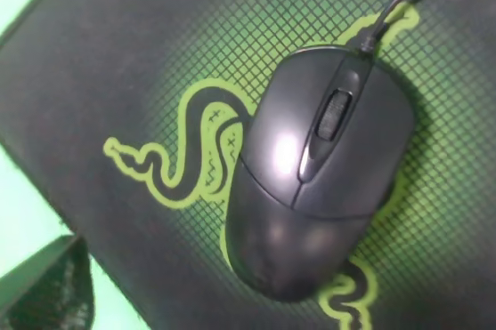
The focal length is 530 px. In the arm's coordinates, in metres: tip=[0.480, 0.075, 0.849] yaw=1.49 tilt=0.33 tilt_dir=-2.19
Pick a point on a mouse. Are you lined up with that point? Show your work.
Mouse: at (328, 133)
Where the gripper would land: (349, 157)
Error right in the image ≈ -0.008 m
Error up in the image ≈ 0.007 m
Image right, in the arm's axes = (cos(yaw), sin(yaw)) = (cos(1.49), sin(1.49)) = (0.081, 0.997)
Image up, in the arm's axes = (-sin(yaw), cos(yaw)) = (-0.997, 0.081)
Move = error right · image right + error up · image up = -0.008 · (0.081, 0.997) + 0.007 · (-0.997, 0.081) = (-0.008, -0.007) m
New position = tip + move = (0.480, 0.075) + (-0.008, -0.007) = (0.472, 0.068) m
Length of the move = √((-0.008)² + (-0.007)²) = 0.011 m
Lined up (within 0.02 m)? 0.011 < 0.02, so yes
